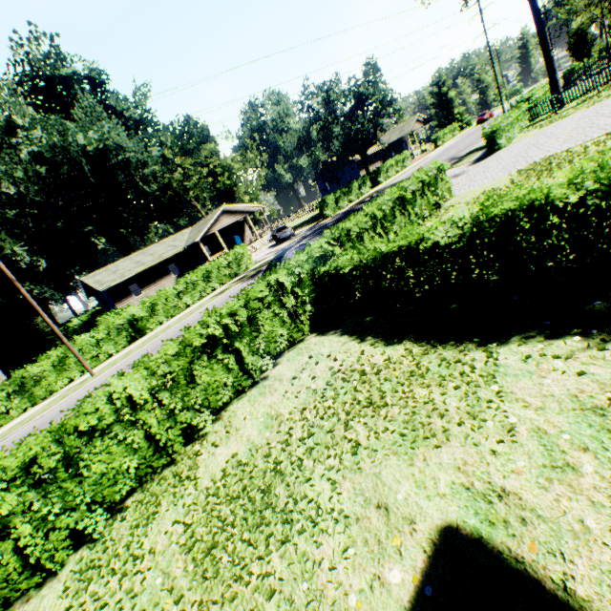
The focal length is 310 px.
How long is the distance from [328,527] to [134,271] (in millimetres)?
36643

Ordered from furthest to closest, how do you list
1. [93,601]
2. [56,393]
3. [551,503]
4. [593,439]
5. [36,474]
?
1. [56,393]
2. [36,474]
3. [93,601]
4. [593,439]
5. [551,503]

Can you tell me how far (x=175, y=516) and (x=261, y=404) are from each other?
248 cm

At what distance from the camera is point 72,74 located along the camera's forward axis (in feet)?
156

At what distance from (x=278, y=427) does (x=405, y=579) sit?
333 cm

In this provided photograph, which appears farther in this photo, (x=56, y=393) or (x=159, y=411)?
(x=56, y=393)

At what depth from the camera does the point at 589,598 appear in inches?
86.0

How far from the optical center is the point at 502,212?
5.26m

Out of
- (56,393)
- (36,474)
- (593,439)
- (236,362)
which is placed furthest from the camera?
(56,393)

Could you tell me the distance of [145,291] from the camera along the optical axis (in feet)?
117

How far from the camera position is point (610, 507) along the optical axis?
2533 mm

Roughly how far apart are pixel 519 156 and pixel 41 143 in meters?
51.6

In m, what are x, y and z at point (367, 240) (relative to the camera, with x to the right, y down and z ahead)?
(2.15, -2.29, 10.69)

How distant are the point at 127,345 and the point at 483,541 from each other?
2291 centimetres

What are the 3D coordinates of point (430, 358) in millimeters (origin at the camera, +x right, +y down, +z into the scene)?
(2232, 949, 5473)

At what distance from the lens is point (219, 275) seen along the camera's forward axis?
2541 cm

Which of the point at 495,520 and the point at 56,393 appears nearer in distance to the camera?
the point at 495,520

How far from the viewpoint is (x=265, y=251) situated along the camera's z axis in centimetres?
3428

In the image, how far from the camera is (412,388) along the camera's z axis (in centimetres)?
509

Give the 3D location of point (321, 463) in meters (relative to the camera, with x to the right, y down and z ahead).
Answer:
(0.23, 2.35, 4.55)

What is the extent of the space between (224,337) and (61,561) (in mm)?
4837

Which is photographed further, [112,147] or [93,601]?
[112,147]

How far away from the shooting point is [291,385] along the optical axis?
6949 mm
